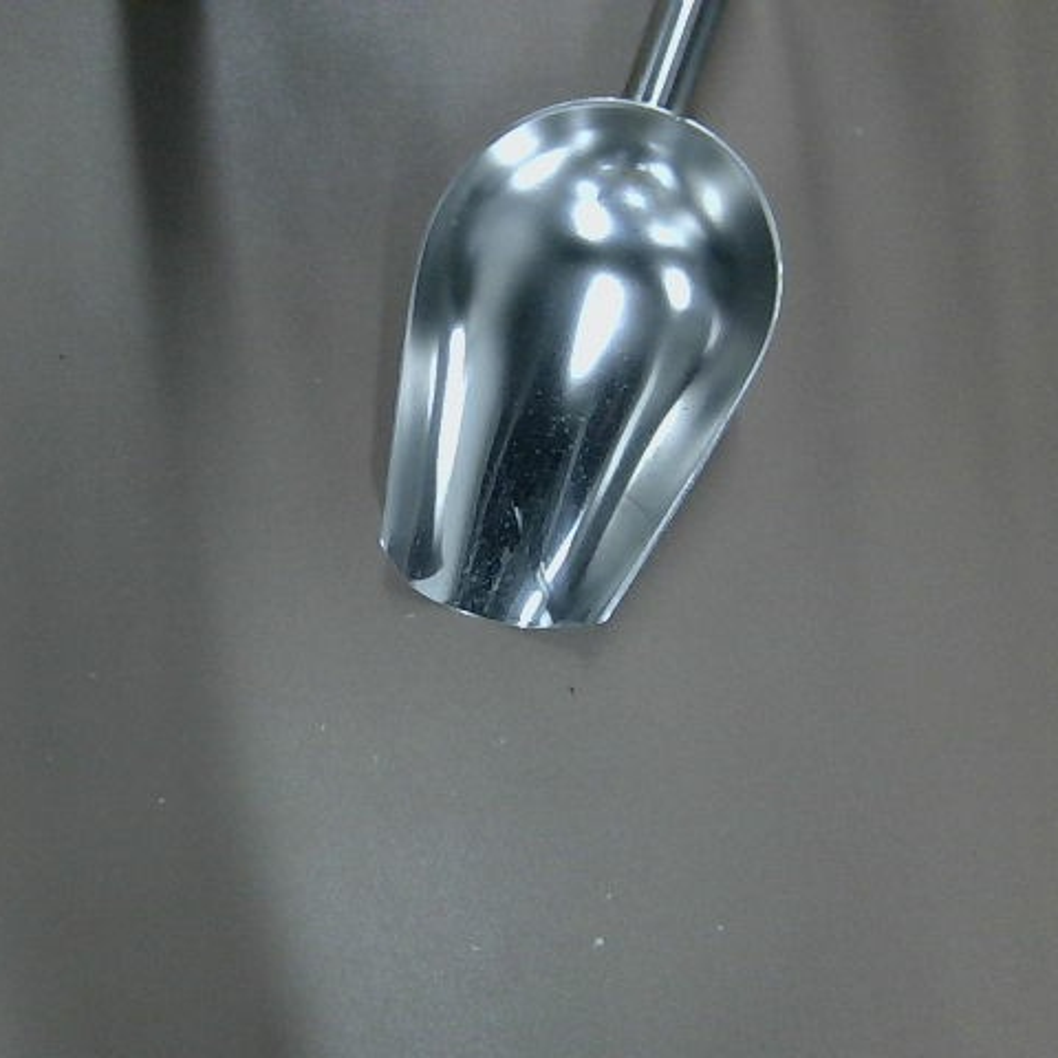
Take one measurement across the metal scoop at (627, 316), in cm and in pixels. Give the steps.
Real size ≈ 10.0 cm
Edge pixels: (417, 260), (766, 354)
Size in pixels = √((766 − 417)² + (354 − 260)²) = 361 px
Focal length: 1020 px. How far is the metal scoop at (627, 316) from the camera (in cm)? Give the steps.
Depth = focal length × real size ÷ size in pixels = 1020 × 10.0 ÷ 361 = 28.3 cm
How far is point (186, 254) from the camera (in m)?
0.31
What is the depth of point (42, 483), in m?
0.31
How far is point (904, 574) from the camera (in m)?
0.32
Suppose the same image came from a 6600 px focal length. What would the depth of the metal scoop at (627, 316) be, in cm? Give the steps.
Depth = focal length × real size ÷ size in pixels = 6600 × 10.0 ÷ 361 = 182.8 cm
